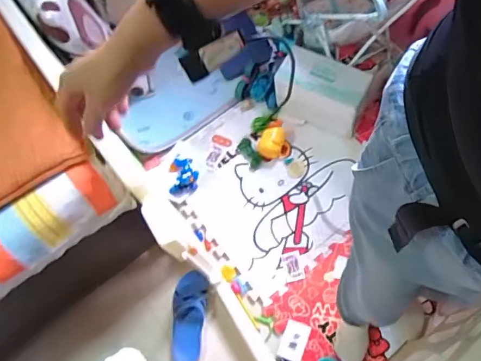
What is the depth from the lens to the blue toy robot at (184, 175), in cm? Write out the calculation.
Edges: (179, 157), (179, 197)
Real size across the view ≈ 13.4 cm
Apparent size = 197 - 157 = 40 px
Focal length ≈ 430 px
Distance = focal length * real size / apparent size = 430 * 13.4 / 40 = 144.1 cm
